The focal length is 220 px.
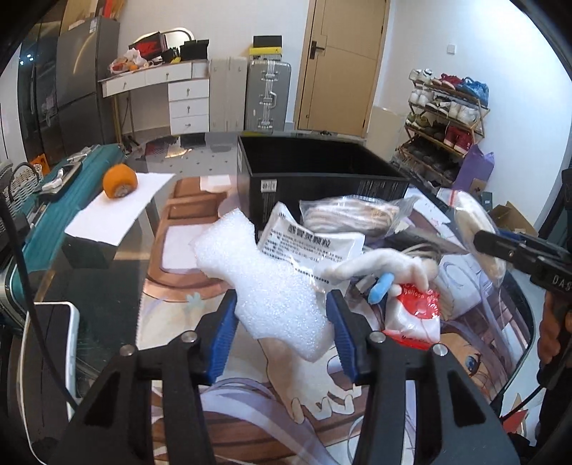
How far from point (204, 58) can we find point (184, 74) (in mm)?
218

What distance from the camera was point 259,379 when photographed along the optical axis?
11.9 cm

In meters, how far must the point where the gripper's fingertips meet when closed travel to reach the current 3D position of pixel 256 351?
0.046

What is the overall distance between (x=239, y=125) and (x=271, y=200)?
5.780 ft

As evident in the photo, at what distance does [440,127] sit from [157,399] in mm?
1906

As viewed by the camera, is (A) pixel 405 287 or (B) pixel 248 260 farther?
(A) pixel 405 287

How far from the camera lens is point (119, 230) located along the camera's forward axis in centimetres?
20.4

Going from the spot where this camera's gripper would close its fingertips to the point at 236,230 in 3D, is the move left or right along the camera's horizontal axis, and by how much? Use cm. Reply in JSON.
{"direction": "left", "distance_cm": 2.6}

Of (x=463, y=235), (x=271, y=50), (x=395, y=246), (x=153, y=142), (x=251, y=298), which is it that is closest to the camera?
(x=251, y=298)

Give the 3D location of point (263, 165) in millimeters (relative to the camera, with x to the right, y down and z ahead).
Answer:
(-27, -94, 274)

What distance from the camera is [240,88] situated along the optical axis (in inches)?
55.80

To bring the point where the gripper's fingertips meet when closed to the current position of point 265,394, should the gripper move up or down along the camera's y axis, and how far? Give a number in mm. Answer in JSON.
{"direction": "down", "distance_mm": 63}

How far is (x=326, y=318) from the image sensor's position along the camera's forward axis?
0.104 meters

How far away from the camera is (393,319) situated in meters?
0.144

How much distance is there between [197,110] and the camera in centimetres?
146.7

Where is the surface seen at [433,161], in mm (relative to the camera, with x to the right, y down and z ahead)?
(1106, -568, 1287)

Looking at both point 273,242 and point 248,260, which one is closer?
point 248,260

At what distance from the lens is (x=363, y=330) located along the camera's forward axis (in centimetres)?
8.1

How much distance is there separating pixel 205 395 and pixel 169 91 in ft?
6.302

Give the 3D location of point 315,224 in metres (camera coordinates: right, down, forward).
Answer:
(0.024, -0.010, 0.169)

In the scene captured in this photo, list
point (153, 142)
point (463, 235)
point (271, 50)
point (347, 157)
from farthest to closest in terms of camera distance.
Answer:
point (271, 50)
point (153, 142)
point (347, 157)
point (463, 235)

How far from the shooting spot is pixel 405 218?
287mm

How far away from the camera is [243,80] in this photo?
54.26 inches

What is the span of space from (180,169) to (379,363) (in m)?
0.377

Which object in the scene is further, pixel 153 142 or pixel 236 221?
pixel 153 142

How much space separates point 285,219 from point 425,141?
1.888m

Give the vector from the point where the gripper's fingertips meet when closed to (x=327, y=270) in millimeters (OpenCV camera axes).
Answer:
(33, -10, 32)
